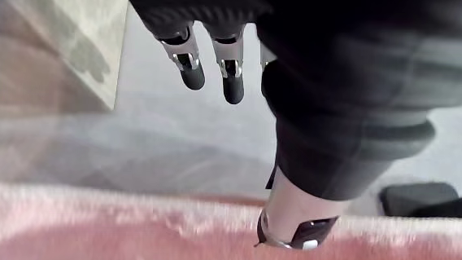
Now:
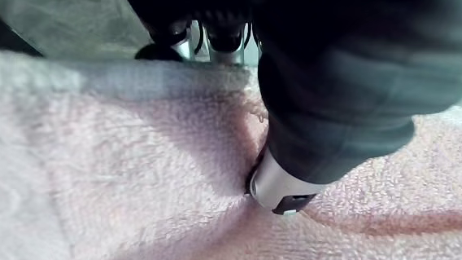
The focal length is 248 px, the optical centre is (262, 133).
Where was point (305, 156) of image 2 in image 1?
on the gripper
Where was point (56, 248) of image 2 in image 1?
out of view
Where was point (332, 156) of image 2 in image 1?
on the gripper
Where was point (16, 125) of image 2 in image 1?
out of view
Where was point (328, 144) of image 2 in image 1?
on the gripper
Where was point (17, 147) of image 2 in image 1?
out of view
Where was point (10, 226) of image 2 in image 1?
out of view
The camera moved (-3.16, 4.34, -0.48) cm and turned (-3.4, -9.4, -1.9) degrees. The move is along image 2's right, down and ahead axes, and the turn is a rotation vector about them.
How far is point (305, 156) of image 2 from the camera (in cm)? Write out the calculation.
Match in image 1: it moves with the camera, so can't triangulate
Depth by eye ≈ 8.4 cm
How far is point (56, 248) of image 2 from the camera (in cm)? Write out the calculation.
Match in image 1: out of view, so can't triangulate
Depth by eye ≈ 11.5 cm
